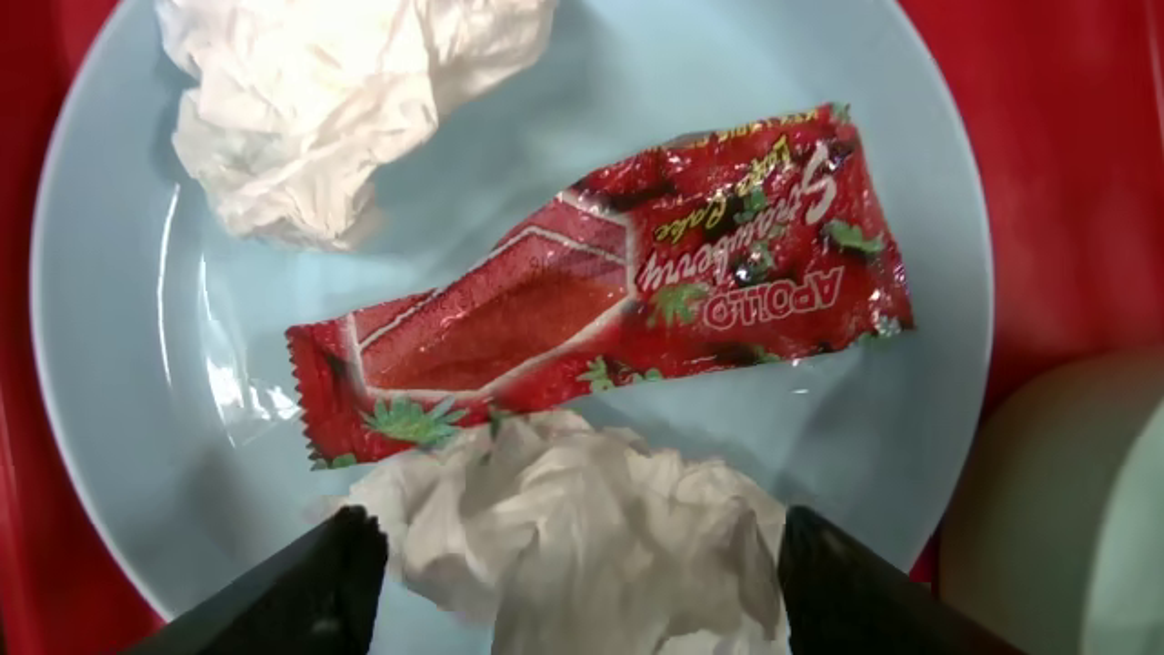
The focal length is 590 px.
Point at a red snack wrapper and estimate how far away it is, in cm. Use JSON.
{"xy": [601, 312], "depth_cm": 12.2}
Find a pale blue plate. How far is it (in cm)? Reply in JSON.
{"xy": [126, 328], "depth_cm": 10.9}
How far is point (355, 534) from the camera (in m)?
0.085
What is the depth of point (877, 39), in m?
0.130
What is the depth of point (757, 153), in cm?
12.7
